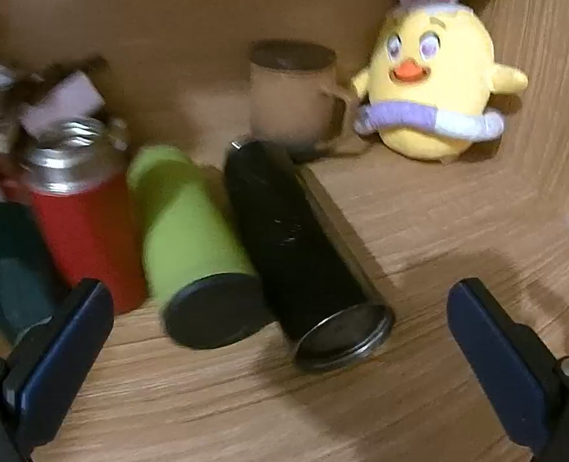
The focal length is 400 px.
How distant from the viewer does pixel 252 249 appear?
0.26m

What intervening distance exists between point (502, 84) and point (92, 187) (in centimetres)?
38.2

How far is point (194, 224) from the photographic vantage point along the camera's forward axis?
0.802ft

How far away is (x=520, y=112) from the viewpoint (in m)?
0.39

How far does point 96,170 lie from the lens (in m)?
0.20

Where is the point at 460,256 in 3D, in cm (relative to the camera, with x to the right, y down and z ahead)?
(14.9, 2.5, 31.9)

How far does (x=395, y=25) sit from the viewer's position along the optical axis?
1.262 ft

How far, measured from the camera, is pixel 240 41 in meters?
0.40

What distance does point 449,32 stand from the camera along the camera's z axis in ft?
1.14

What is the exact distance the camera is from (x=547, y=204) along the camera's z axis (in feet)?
1.25

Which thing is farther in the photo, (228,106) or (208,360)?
(228,106)

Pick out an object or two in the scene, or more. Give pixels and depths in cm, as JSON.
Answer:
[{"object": "red flask", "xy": [81, 221], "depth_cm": 20.4}, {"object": "wooden desk", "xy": [255, 451], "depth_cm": 19.5}, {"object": "green tumbler", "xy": [192, 255], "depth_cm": 22.3}, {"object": "black tumbler", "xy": [304, 247], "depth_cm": 24.3}, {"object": "yellow plush chick", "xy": [434, 91], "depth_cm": 36.2}, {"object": "brown lidded mug", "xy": [291, 95], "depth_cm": 36.5}]

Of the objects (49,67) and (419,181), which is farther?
(419,181)

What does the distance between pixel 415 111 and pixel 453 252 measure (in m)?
0.14

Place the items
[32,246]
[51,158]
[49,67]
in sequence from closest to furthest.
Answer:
[51,158], [32,246], [49,67]

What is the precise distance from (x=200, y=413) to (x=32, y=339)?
15.5cm

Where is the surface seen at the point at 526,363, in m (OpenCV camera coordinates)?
(0.051, 0.030, 0.072)

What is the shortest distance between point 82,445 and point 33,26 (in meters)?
0.36
